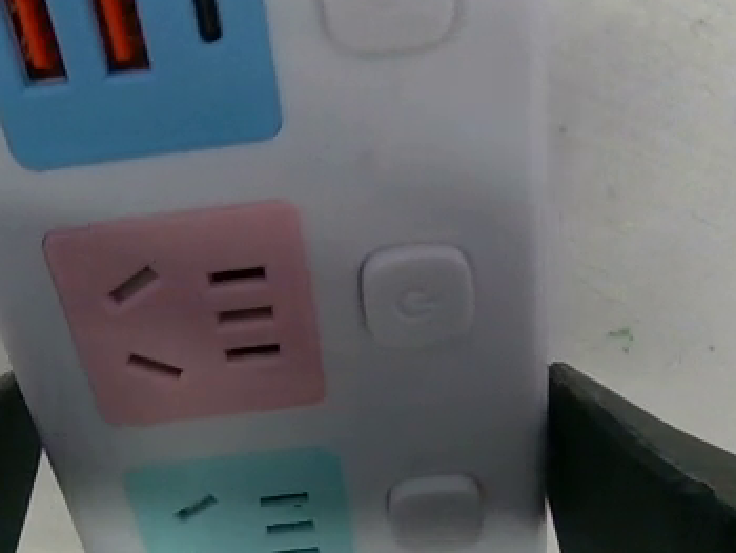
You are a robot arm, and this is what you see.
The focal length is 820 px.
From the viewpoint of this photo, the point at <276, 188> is 9.9 centimetres away.
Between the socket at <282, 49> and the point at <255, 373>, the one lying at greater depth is the point at <255, 373>.
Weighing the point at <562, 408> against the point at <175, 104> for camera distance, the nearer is the point at <175, 104>.
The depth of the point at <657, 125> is 13.4 centimetres.
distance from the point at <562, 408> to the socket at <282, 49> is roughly 7.4 centimetres
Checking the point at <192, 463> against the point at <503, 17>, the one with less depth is the point at <503, 17>.
